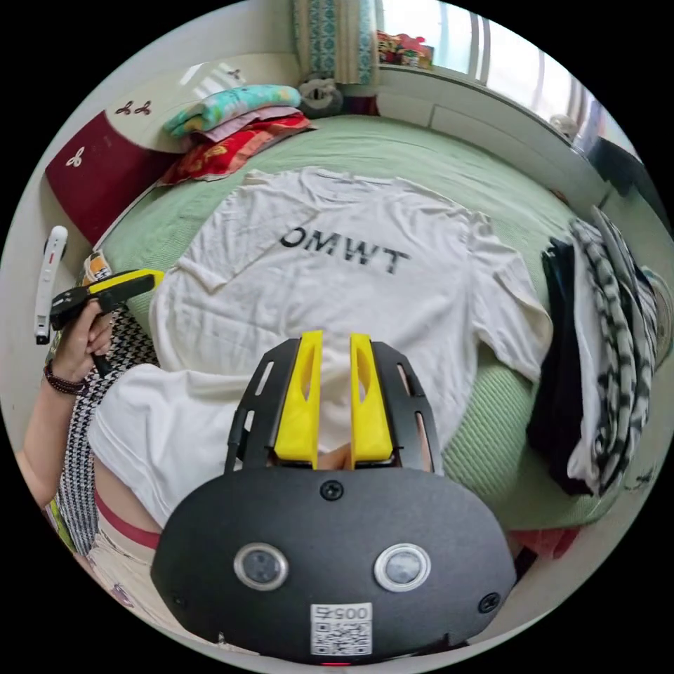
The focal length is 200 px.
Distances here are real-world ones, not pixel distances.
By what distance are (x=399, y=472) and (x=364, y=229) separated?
30.9 centimetres

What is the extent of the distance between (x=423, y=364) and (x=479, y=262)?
20.2cm

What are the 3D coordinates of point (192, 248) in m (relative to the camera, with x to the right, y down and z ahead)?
(-0.272, -0.174, 0.283)

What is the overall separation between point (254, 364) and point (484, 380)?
0.271 m

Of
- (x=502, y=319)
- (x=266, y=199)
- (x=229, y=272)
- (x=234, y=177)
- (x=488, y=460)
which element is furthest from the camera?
(x=234, y=177)

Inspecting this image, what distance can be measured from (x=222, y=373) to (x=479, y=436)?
0.311 meters

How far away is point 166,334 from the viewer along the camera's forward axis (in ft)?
0.794

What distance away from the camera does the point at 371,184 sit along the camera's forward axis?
1.056 ft

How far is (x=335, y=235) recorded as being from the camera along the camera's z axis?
271mm

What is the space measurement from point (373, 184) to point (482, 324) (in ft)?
1.097

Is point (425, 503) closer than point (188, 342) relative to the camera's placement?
Yes

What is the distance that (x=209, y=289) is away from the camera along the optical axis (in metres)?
0.257

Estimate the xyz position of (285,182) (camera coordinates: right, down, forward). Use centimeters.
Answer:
(-11.4, -34.2, 33.2)

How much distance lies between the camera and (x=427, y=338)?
209 mm

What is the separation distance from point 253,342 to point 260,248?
153 millimetres

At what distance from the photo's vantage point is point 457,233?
0.271 metres

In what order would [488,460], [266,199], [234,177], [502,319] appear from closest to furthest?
[488,460]
[502,319]
[266,199]
[234,177]

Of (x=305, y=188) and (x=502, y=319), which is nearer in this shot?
(x=502, y=319)

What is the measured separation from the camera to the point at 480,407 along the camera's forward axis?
0.179 metres

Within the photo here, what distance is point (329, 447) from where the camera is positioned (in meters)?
0.188

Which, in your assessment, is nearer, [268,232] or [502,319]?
[502,319]

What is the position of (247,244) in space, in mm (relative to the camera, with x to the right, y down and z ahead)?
(-147, -156, 275)

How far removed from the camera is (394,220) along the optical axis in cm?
28.2
